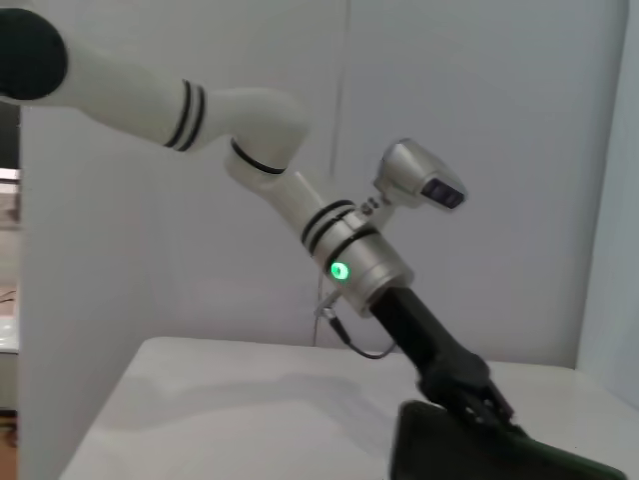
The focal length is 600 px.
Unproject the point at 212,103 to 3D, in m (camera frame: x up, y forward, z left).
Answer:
(0.106, 0.466, 0.088)

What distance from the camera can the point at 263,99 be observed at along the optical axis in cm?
49.5

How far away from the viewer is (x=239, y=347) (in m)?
0.758

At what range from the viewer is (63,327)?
75.8 cm

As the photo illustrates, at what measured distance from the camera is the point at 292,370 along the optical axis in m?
0.705

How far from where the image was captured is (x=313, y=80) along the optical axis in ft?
2.411

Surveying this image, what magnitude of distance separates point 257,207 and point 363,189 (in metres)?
0.137

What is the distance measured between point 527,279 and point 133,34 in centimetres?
58.4

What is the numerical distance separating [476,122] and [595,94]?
158 millimetres

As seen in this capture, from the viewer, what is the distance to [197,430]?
53.7 centimetres

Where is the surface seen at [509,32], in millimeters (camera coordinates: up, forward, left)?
(257, 751, -226)

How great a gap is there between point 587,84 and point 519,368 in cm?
37.9

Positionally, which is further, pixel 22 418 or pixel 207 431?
pixel 22 418

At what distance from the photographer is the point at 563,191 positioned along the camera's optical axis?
0.801m

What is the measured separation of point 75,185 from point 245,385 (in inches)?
12.48

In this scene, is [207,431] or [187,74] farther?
[187,74]

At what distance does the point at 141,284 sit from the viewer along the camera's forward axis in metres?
0.759

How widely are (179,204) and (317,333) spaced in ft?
0.799

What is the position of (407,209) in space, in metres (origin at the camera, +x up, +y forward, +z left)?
(0.041, 0.780, -0.105)

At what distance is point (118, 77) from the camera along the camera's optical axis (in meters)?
0.409
